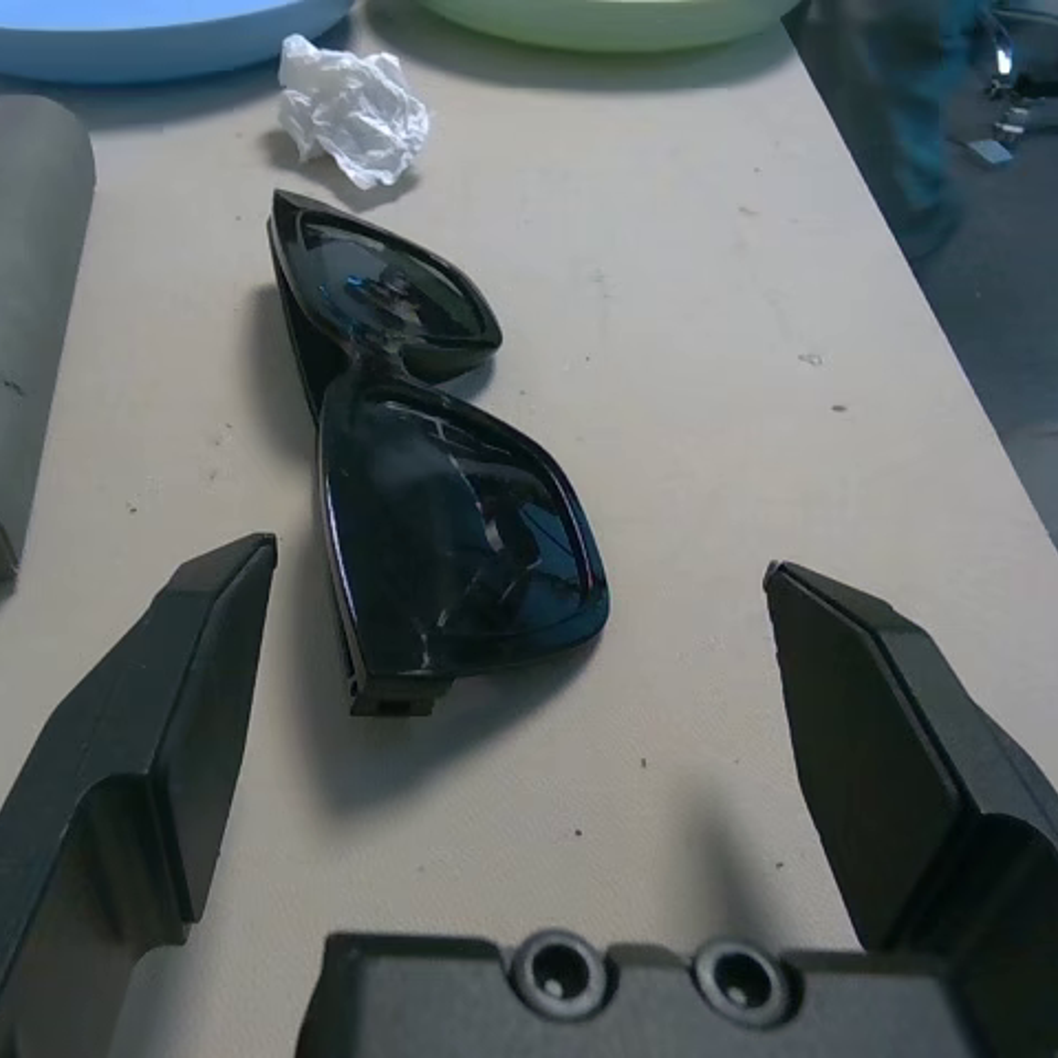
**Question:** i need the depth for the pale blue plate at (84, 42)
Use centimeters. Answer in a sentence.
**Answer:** The camera is separated from the pale blue plate at (84, 42) by 28.5 cm.

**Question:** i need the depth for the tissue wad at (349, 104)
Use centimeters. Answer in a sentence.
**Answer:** The camera is separated from the tissue wad at (349, 104) by 26.4 cm.

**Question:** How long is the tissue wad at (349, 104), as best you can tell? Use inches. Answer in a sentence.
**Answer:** The object referred to as the tissue wad at (349, 104) is roughly 1.9 in long.

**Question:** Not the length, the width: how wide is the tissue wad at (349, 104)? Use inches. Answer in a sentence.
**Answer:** To grasp the tissue wad at (349, 104), the gripper must open about 1.3 in.

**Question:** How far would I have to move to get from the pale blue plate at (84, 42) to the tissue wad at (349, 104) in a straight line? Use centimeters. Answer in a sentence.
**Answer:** The direct distance between the pale blue plate at (84, 42) and the tissue wad at (349, 104) works out to 9.8 cm.

